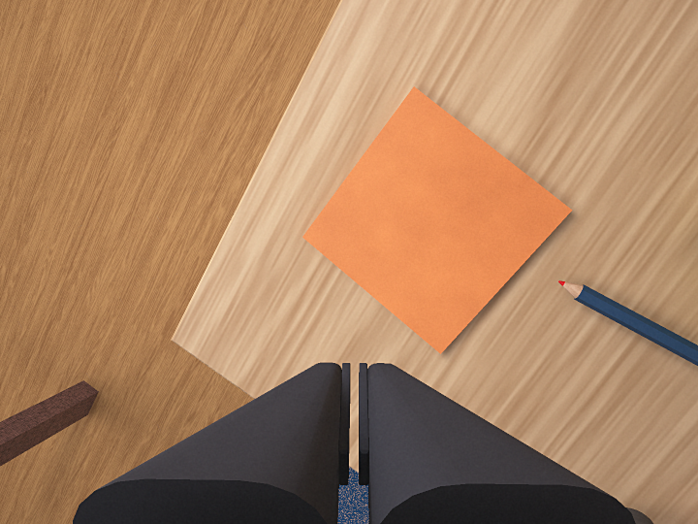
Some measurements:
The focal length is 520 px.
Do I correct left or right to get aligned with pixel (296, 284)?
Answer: left
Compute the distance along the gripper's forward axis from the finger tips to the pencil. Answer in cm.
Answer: 14.5
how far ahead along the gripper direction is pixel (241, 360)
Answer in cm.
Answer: 19.3
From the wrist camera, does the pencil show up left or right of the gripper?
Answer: right
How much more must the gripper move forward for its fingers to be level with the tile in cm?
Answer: 18.8
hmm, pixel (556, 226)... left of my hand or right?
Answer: right
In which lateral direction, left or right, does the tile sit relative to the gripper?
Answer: right
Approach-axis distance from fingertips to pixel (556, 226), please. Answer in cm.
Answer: 17.3
